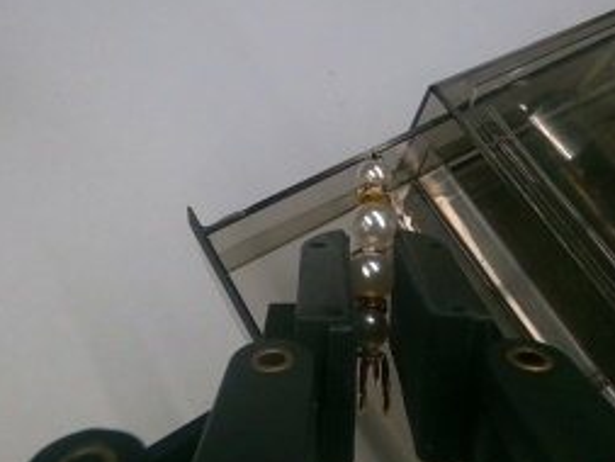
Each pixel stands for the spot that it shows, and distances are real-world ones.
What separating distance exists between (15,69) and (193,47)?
0.083m

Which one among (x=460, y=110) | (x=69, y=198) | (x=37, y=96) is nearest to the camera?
(x=460, y=110)

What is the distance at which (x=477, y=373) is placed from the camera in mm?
71

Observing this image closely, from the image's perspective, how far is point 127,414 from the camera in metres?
0.188

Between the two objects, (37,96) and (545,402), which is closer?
(545,402)

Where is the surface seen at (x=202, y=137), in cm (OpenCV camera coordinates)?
(-4.8, -4.3, 24.3)

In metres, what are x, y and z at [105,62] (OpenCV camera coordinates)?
(-0.097, -0.081, 0.256)

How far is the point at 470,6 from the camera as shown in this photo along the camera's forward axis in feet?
0.978

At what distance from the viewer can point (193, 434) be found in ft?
0.216

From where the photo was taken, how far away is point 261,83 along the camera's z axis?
0.259 m

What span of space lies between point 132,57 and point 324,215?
178mm

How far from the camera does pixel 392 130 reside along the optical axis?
255 mm

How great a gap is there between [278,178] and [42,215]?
10.0 cm

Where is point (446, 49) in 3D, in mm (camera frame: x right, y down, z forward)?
(74, -96, 282)

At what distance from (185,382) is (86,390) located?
0.035 m

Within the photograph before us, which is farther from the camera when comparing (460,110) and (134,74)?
(134,74)

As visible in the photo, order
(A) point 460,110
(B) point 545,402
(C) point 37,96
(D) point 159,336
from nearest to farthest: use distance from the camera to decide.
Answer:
(B) point 545,402, (A) point 460,110, (D) point 159,336, (C) point 37,96

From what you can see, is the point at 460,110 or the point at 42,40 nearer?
the point at 460,110

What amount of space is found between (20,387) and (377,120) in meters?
0.188

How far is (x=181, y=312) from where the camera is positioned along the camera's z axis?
206 mm

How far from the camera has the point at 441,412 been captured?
0.075 meters

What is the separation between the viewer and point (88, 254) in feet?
0.700

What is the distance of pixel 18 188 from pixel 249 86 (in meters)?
0.113
